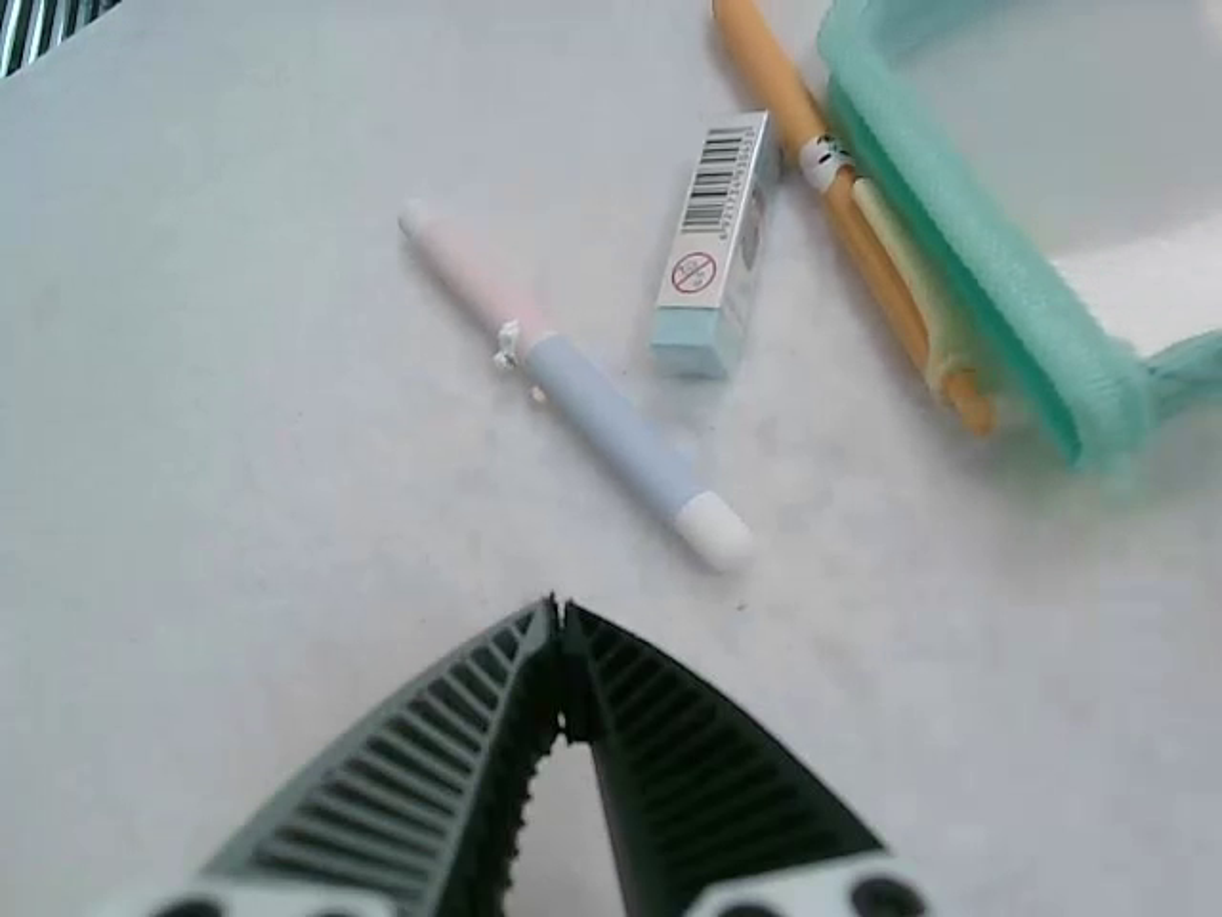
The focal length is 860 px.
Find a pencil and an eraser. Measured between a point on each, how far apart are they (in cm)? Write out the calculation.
Pencil: pixel (850, 213), depth: about 19.0 cm
Eraser: pixel (711, 251), depth: about 19.2 cm
Gap across the image: about 3.1 cm
Depth gap = 19.2 - 19.0 = 0.2 cm
Straight-line distance = sqrt(gap across the image^2 + depth gap^2) = sqrt(3.1^2 + 0.2^2) = 3.1 cm
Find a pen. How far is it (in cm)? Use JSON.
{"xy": [575, 392], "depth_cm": 19.5}
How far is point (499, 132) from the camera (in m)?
0.246
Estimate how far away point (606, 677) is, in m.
0.115
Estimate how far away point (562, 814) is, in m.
0.174
